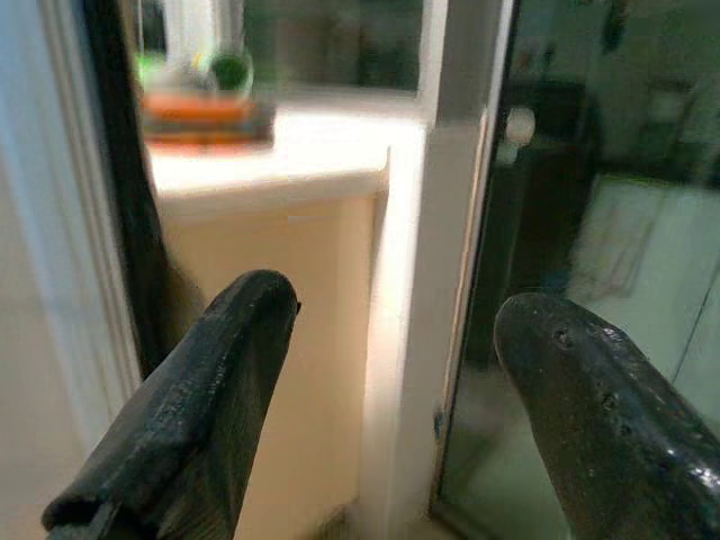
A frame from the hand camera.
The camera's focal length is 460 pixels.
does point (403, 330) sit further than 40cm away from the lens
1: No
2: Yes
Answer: 2
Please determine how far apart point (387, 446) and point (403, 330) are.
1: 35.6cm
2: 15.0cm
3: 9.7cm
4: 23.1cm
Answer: 4
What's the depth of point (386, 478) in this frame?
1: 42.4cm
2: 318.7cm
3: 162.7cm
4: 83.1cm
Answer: 4
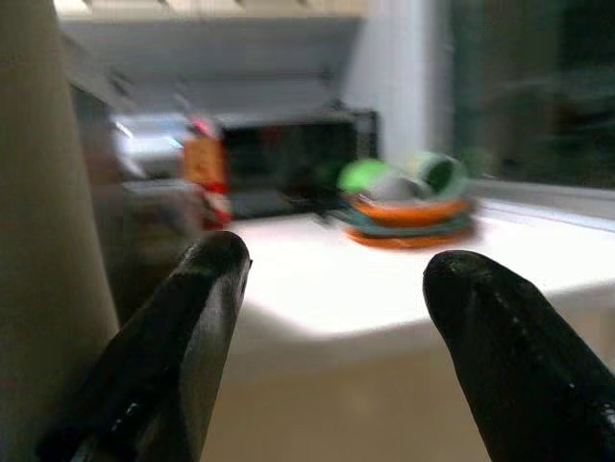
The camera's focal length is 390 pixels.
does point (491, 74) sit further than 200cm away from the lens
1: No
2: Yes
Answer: 1
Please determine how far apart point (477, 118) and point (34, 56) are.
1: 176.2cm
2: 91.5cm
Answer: 2
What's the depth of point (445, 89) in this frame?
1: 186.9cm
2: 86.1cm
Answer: 2
